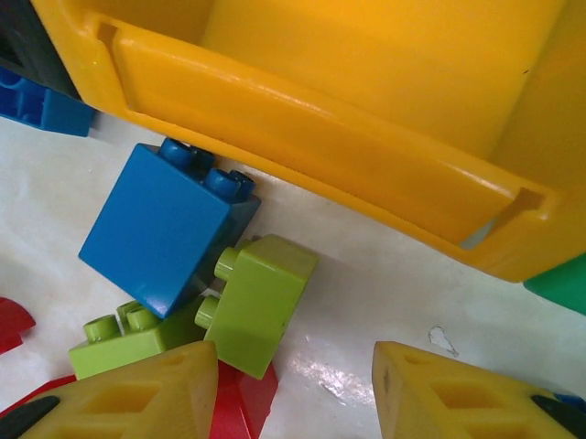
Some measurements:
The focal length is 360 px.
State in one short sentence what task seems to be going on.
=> The gripper seems to be picking up toy building bricks, perhaps to put them in the bin.
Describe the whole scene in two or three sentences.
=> Blue, lime green and red toy building bricks lie on a pale, shiny surface beside a yellow-orange plastic bin. Two yellow gripper fingers reach in from the bottom of the view. Part of a green object shows at the right edge.
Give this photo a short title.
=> Toy bricks beside a yellow-orange bin
up or down, end-effector frame, gripper line to the orange bin seen at [302, 119], how far
(Unit: inches)
=> Up by 2 inches.
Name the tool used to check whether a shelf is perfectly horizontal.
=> A spirit level
